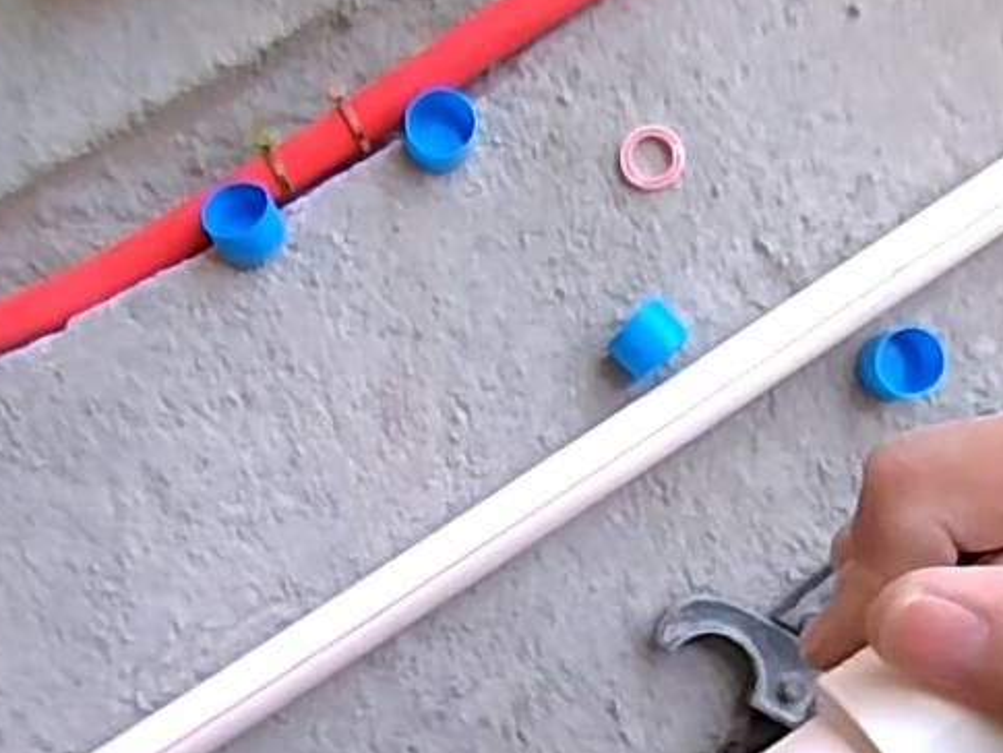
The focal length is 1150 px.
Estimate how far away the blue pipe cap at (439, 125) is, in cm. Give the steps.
Edges: (439, 87), (439, 174)
Real size: about 3.5 cm
Size in the image = 174 - 87 = 87 px
Depth = focal length * real size / size in the image = 1150 * 3.5 / 87 = 46.3 cm
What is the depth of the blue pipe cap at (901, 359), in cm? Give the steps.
Edges: (855, 363), (947, 363)
Real size: about 3.7 cm
Size in the image = 947 - 855 = 92 px
Depth = focal length * real size / size in the image = 1150 * 3.7 / 92 = 46.2 cm
